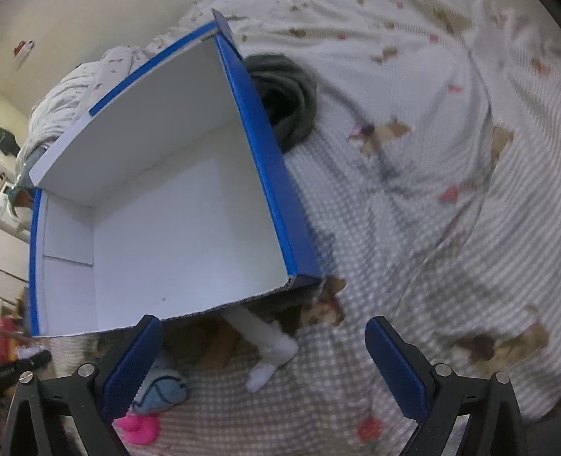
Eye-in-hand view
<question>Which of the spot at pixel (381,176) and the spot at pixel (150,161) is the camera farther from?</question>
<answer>spot at pixel (150,161)</answer>
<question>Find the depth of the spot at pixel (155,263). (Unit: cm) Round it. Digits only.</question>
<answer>28</answer>
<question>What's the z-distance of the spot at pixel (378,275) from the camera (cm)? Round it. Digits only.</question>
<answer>18</answer>
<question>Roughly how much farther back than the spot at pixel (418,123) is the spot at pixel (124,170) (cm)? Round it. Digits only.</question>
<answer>7</answer>
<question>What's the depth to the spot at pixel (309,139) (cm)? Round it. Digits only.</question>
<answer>29</answer>
